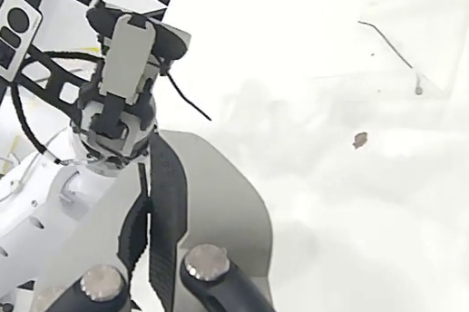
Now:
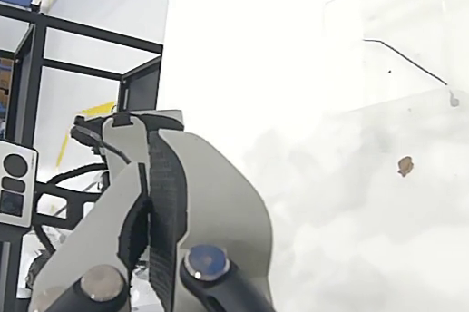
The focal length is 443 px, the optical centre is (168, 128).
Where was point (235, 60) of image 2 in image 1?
[235, 17]
